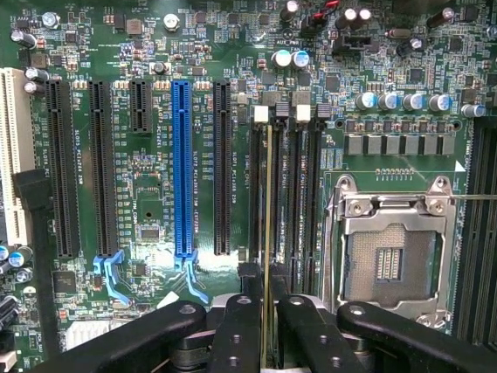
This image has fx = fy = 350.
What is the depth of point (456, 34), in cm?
18.5
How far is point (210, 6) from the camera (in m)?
0.174
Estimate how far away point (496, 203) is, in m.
0.198
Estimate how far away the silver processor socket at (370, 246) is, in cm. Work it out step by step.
True size ≈ 7.6 cm
Edges: (325, 243), (451, 252)
Apparent size = √((451 - 325)² + (252 - 243)²) = 126 px
Distance from the camera = focal length × true size / apparent size = 350 × 7.6 / 126 = 21.1 cm
